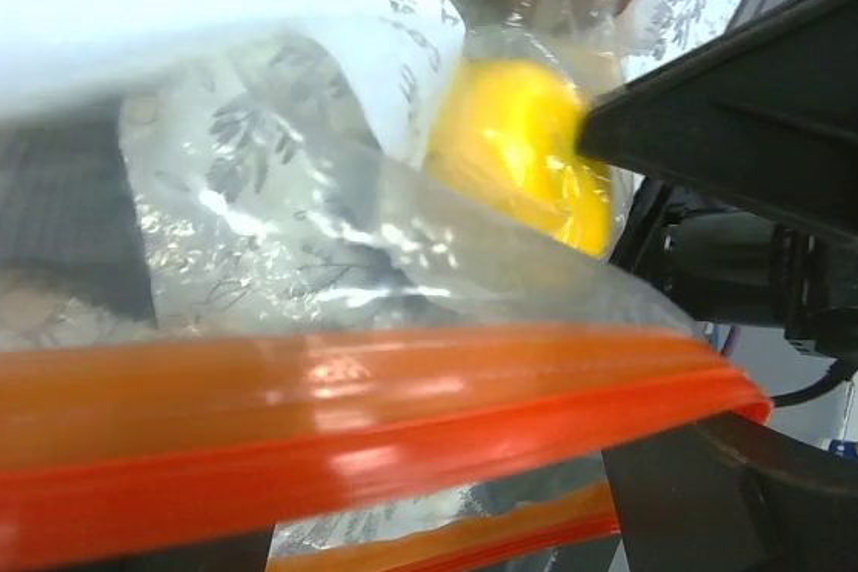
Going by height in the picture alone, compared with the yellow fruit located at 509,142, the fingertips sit lower.
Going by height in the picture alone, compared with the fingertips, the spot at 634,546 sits lower.
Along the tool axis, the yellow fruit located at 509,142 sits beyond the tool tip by 54 millimetres.
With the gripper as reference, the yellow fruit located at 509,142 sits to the right.
